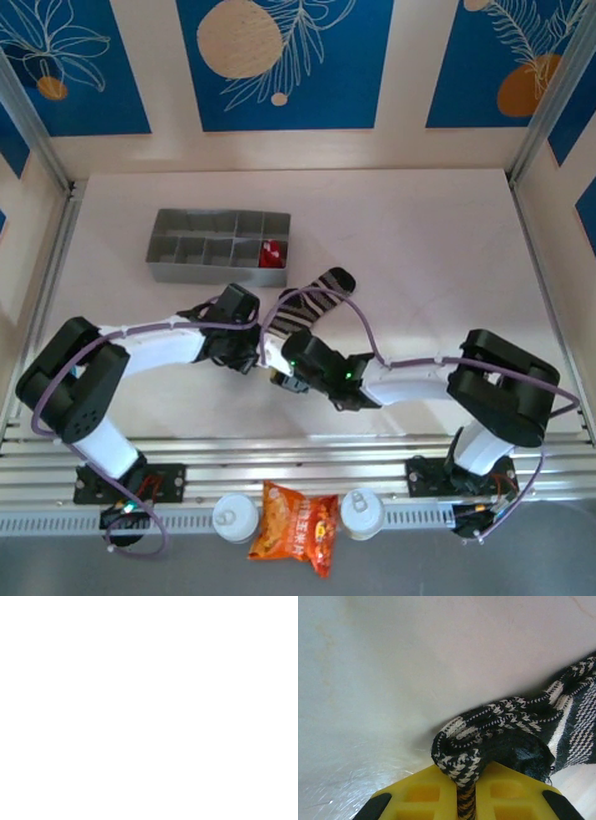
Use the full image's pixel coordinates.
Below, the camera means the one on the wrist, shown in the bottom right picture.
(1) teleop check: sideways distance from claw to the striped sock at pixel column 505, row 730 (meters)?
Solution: 0.014 m right
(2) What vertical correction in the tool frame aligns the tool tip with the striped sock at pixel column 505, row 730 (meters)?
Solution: 0.025 m up
